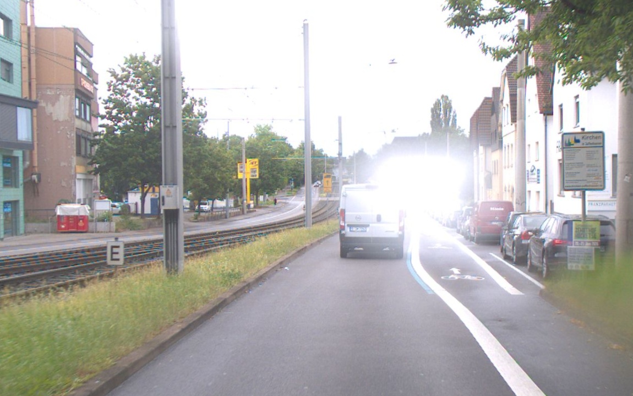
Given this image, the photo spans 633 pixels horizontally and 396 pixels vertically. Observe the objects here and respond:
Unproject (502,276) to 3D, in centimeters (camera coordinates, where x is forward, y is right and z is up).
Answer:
(2083, 440, -177)

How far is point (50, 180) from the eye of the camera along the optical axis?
75.8 m

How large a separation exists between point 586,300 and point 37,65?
69223 millimetres

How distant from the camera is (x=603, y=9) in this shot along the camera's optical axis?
9454 millimetres

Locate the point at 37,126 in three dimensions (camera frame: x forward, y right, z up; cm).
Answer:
(7516, -2312, 560)

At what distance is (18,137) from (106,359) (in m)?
55.5

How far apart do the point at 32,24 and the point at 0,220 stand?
71.3ft

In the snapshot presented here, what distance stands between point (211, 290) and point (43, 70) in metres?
65.6

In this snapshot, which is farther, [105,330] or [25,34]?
[25,34]

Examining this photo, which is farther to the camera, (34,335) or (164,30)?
(164,30)

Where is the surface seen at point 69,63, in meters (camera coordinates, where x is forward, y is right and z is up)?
(75.74, -20.73, 10.80)

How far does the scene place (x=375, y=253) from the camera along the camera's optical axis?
89.8ft

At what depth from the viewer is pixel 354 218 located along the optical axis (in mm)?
26824

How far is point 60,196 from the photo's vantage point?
75.9 meters

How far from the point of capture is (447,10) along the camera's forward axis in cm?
1209

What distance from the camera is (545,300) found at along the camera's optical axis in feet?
50.3

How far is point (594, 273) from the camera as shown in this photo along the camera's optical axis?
50.8 feet

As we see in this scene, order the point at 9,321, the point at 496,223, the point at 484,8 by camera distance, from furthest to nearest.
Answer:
the point at 496,223 > the point at 484,8 > the point at 9,321

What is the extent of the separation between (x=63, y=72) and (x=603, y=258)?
6411cm

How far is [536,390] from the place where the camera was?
7588 mm

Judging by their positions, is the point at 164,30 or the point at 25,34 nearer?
the point at 164,30

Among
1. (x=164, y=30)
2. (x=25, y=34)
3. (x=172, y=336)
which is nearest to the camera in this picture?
(x=172, y=336)

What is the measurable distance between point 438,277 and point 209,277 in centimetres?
688
